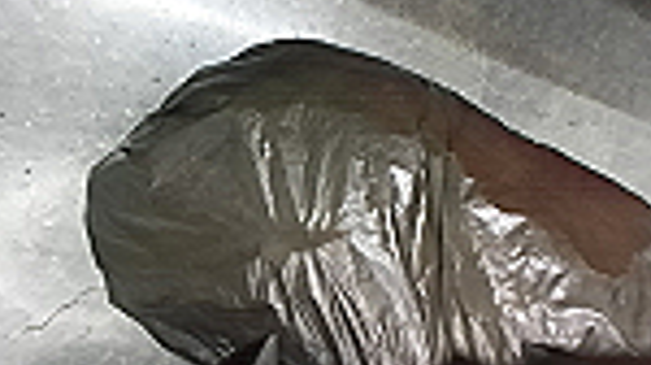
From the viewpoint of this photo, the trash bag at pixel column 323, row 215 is 7.1 inches away.
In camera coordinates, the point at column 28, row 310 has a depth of 13.1 inches.
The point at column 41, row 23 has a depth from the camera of 12.0 inches.
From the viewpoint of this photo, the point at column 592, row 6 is 21.6 inches away.
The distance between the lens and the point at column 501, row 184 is 7.8 inches.
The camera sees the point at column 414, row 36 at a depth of 17.2 inches.
